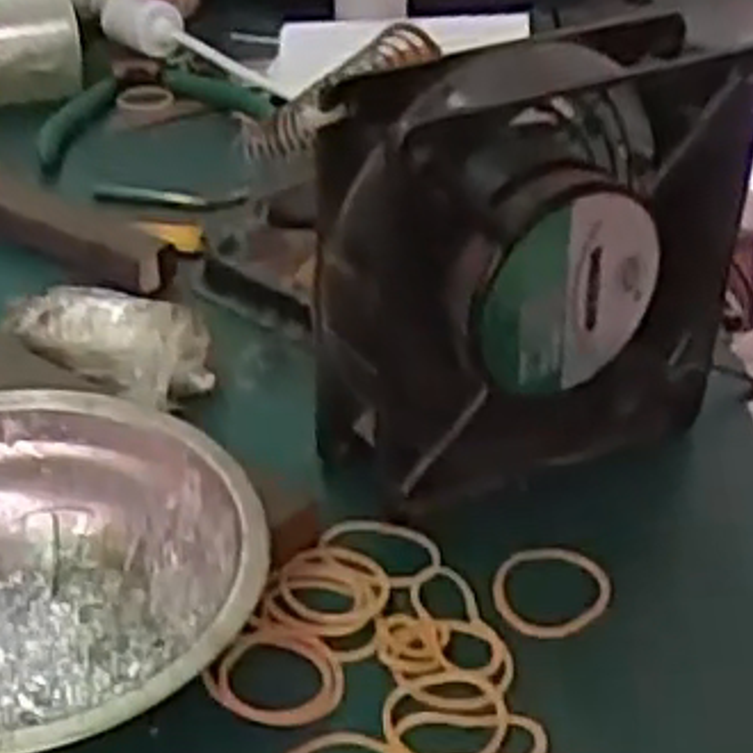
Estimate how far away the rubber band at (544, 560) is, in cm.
35.4
